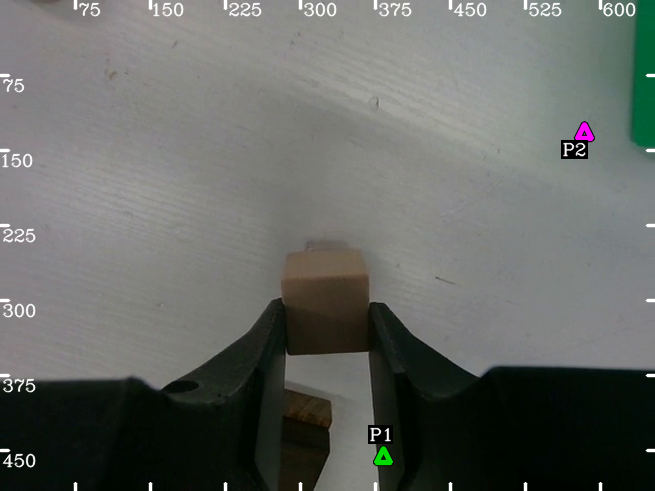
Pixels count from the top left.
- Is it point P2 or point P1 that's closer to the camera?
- Point P1.
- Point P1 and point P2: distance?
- 147mm.
